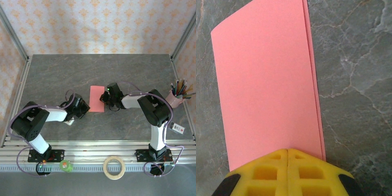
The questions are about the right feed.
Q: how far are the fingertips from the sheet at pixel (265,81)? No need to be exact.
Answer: 2 in
